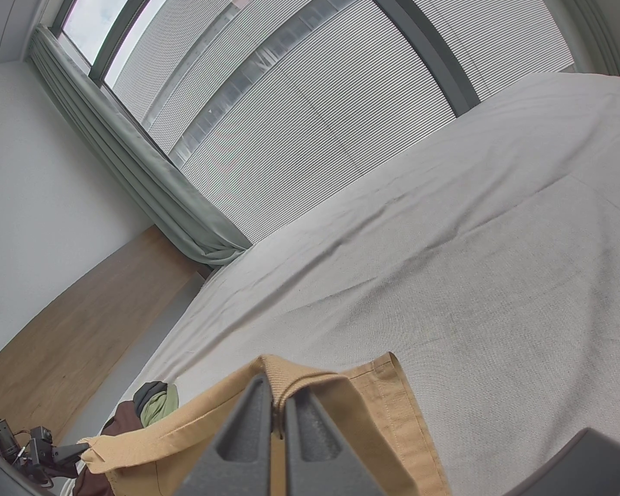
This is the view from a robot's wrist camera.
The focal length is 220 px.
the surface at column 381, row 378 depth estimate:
8.2in
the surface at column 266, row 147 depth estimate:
40.5in
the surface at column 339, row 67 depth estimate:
32.8in
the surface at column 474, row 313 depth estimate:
8.1in
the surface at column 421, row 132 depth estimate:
36.2in
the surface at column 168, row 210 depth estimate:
42.5in
